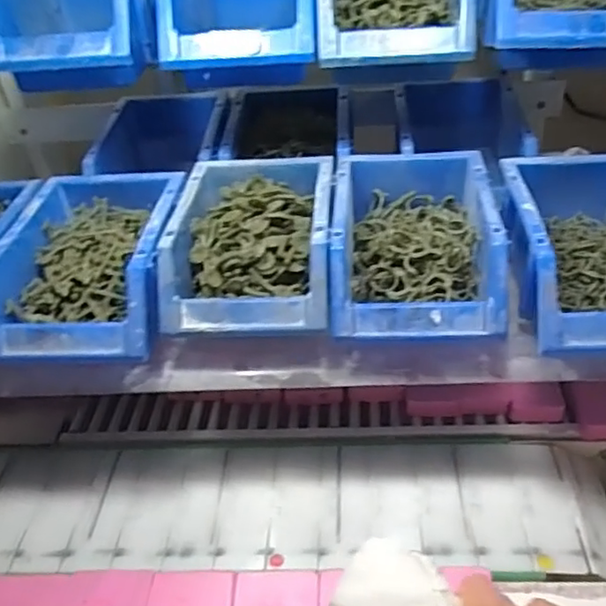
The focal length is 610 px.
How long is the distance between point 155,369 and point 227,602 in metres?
0.172

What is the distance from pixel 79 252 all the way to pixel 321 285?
0.194 m

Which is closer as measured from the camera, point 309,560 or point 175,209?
point 309,560

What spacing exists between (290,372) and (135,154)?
0.366 meters

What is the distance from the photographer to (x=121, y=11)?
1.611 feet

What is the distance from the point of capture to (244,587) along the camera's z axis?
0.410 meters

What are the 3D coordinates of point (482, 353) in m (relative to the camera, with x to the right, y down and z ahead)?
(0.132, 0.037, 0.444)

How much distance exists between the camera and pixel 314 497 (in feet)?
1.556

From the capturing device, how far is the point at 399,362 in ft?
1.466

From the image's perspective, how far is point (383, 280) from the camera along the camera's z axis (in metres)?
0.467

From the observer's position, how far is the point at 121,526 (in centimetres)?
47.2

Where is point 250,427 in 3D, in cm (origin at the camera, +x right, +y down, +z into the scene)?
(-4.7, 11.3, 55.1)

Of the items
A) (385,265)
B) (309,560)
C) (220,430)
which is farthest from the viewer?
(220,430)

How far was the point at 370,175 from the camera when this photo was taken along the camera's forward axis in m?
0.538

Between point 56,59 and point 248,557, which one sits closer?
point 248,557

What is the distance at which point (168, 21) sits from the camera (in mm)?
493

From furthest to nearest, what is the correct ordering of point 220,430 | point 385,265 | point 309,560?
1. point 220,430
2. point 385,265
3. point 309,560

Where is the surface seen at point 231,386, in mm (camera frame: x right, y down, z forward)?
(-52, 62, 447)

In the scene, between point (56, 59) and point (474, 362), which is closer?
point (474, 362)

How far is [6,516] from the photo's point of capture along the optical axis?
19.23 inches

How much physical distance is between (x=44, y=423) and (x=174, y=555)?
335mm

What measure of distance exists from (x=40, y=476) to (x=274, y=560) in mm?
220

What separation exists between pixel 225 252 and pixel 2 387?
19.2cm
